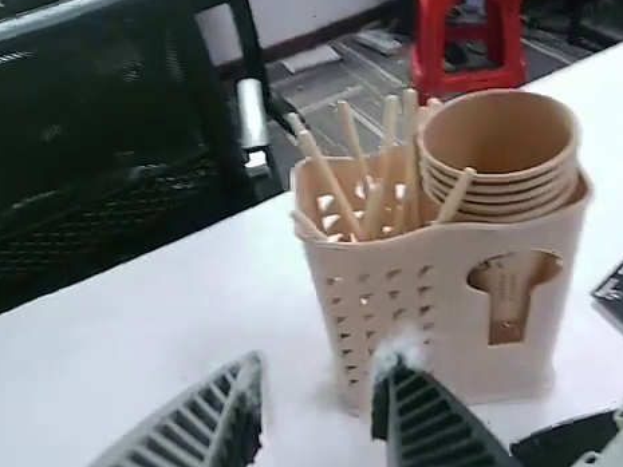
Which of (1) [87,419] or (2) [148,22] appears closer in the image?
(1) [87,419]

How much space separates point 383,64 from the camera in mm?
2018

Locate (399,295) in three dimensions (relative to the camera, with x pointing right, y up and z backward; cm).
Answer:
(4.6, -3.2, -31.7)

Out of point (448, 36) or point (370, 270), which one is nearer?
point (370, 270)

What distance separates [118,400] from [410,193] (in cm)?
23.5

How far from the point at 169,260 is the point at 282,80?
1633 millimetres

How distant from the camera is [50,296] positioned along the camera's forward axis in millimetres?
473

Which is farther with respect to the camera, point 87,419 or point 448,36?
point 448,36

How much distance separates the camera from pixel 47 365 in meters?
0.43

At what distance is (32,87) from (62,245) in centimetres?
22.4

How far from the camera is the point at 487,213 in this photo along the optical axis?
11.41 inches

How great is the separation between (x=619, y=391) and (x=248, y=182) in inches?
20.45

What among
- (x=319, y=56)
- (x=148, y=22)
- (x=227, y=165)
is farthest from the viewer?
(x=319, y=56)

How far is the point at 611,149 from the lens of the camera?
51.0 cm

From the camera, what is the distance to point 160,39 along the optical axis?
23.84 inches

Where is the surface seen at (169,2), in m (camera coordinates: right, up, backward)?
(-0.137, 0.223, -0.587)

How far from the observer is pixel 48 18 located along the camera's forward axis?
553 millimetres

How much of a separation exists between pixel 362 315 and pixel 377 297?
0.01 m

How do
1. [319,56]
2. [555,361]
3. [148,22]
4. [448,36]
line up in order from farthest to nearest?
[319,56]
[448,36]
[148,22]
[555,361]

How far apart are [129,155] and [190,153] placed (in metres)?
0.07

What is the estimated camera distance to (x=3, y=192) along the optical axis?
0.69m

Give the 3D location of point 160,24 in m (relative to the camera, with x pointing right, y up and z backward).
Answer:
(-0.147, 0.203, -0.592)

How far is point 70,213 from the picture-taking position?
729mm
